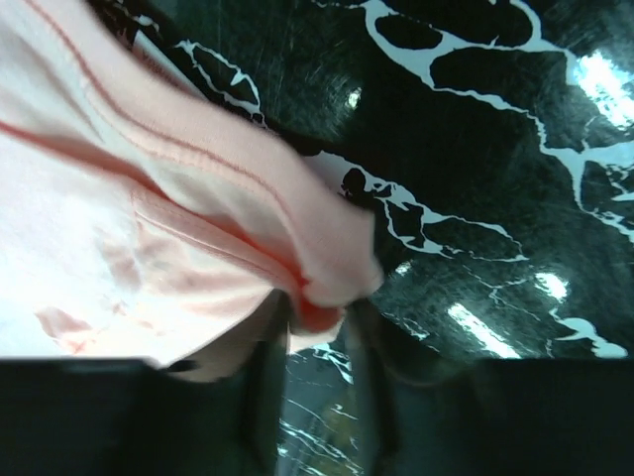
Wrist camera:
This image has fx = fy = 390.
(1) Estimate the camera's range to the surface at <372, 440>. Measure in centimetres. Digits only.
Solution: 7.2
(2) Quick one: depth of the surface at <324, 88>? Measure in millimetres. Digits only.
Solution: 100
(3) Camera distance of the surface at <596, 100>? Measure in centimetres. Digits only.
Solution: 8.0
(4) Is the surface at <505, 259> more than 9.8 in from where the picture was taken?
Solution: no
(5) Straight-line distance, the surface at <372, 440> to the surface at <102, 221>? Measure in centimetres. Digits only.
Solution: 14.8
